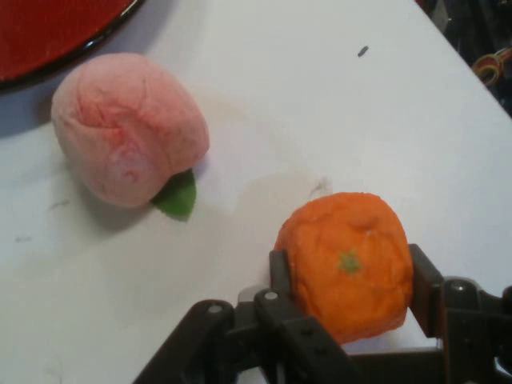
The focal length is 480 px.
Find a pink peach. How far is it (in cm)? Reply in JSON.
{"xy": [125, 126], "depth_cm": 20.9}
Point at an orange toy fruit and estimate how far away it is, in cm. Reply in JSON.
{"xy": [347, 263], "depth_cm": 16.1}
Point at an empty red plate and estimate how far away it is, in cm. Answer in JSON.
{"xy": [48, 31], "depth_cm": 29.5}
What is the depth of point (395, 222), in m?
0.17
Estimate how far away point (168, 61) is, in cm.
28.9
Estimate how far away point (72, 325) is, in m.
0.24
